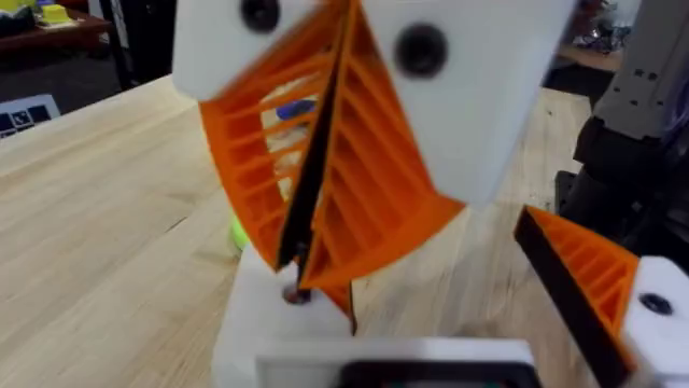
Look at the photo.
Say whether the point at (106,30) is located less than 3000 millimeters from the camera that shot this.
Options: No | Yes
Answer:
Yes
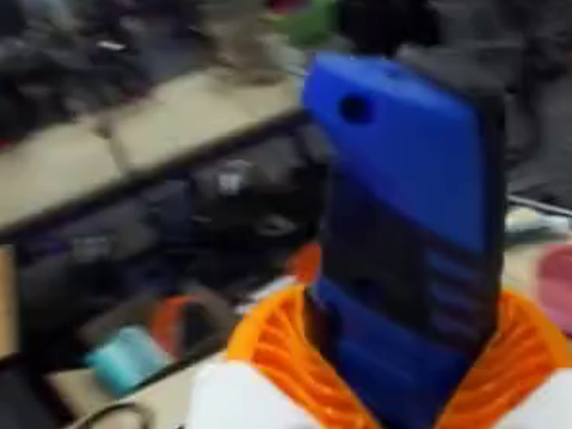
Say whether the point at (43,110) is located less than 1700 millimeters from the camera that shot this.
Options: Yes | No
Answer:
No
